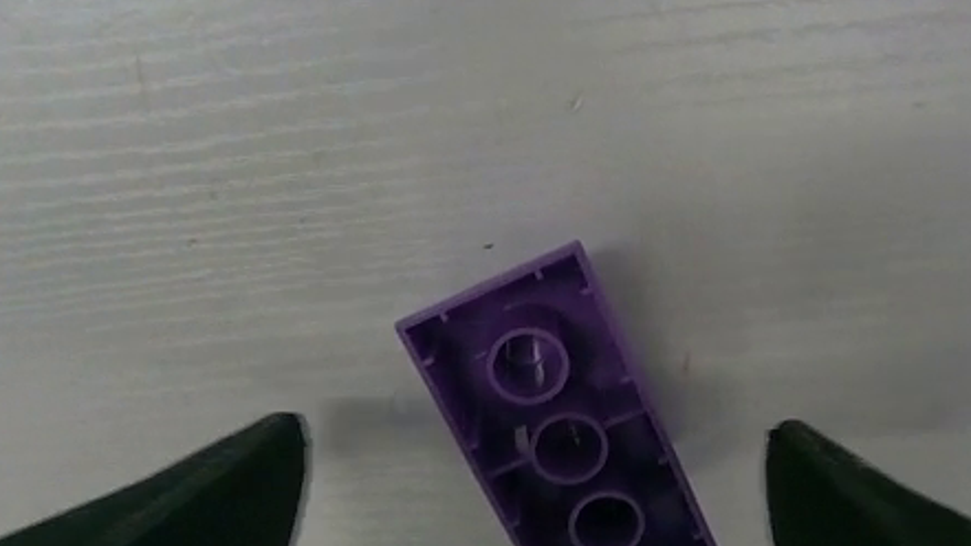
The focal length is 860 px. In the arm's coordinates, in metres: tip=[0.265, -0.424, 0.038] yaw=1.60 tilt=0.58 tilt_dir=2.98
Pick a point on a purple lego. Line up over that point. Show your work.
Purple lego: at (522, 362)
Spot straight below the gripper: (529, 434)
Offset right in the image: about -0.001 m
Offset up in the image: about 0.015 m
Image right, in the arm's axes = (cos(yaw), sin(yaw)) = (cos(1.60), sin(1.60)) = (-0.029, 1.000)
Image up, in the arm's axes = (-sin(yaw), cos(yaw)) = (-1.000, -0.029)
Move = offset right * image right + offset up * image up = -0.001 * (-0.029, 1.000) + 0.015 * (-1.000, -0.029) = (-0.015, -0.001) m
Goal = tip + move = (0.265, -0.424) + (-0.015, -0.001) = (0.250, -0.425) m
Distance to move = sqrt((-0.015)^2 + (-0.001)^2) = 0.015 m
Already lined up (within 0.02 m)? 0.015 < 0.02, so yes
